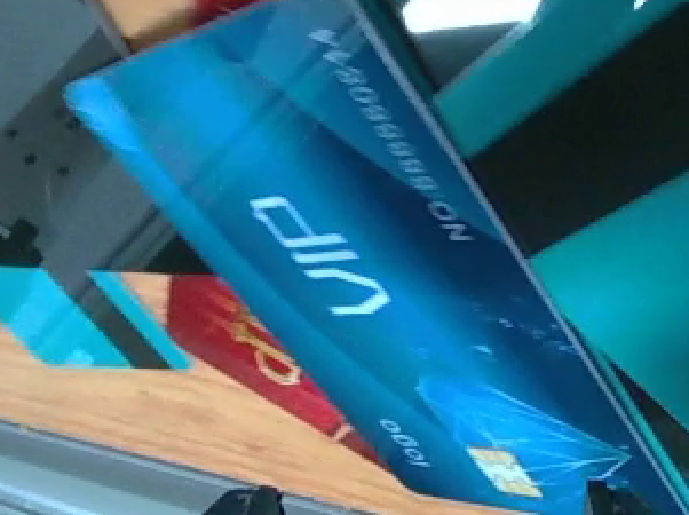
Input: distance camera pixel (33,271)
I need it in centimetres. Return JSON.
Output: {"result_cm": 16.7}
Input: Distance of pixel (365,376) from the lens? I need it in centimetres. Return JSON.
Output: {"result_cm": 13.1}
Input: What's the camera depth reading for pixel (273,149)? I need it in centimetres. Return JSON.
Output: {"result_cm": 10.3}
